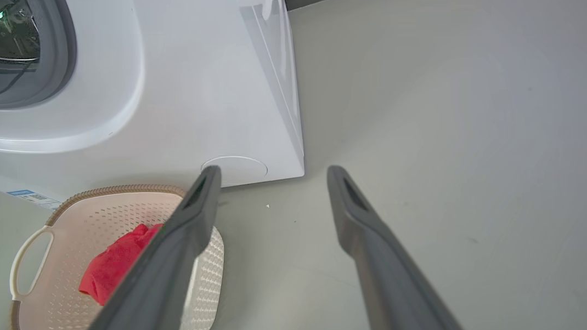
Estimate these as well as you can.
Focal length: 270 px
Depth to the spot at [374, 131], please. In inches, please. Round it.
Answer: Approximately 22 inches
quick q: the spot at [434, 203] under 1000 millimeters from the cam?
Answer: Yes
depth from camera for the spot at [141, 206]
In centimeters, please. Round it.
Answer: Approximately 47 centimeters
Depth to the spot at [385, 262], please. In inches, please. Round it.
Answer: Approximately 3 inches
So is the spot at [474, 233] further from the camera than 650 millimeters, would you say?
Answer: No
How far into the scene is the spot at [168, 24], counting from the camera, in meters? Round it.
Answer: Approximately 0.22 meters
